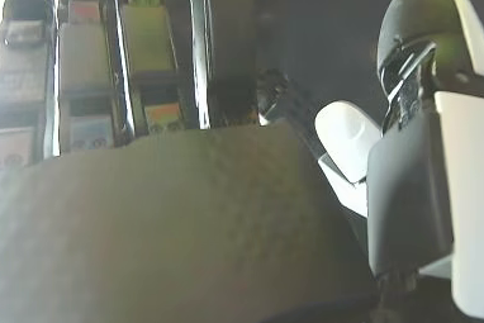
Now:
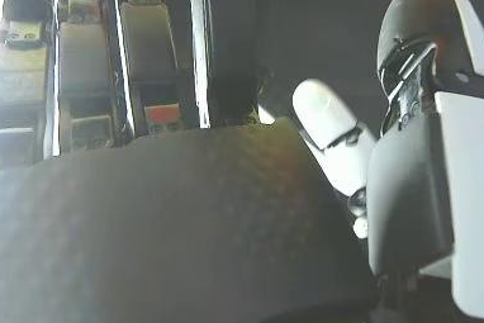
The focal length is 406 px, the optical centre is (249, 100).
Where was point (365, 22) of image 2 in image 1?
out of view
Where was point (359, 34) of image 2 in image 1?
[385, 3]
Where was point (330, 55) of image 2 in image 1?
[352, 27]
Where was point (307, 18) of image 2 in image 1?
out of view
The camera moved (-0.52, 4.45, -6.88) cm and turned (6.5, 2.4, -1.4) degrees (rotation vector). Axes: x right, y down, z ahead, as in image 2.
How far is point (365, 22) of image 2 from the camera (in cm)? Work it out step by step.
Same point in image 1: out of view, so can't triangulate
Estimated depth ≈ 74.7 cm
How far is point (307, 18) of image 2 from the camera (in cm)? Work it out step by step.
Same point in image 1: out of view, so can't triangulate
Estimated depth ≈ 76.1 cm
